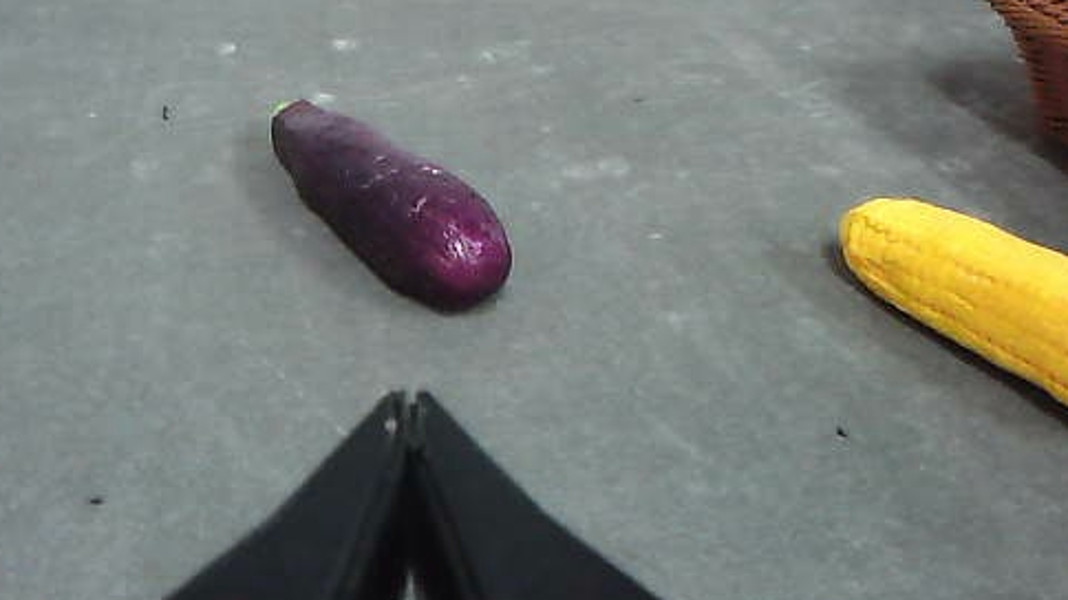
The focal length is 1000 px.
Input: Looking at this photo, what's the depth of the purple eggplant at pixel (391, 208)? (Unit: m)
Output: 0.347 m
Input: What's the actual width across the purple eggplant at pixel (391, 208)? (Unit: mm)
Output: 42 mm
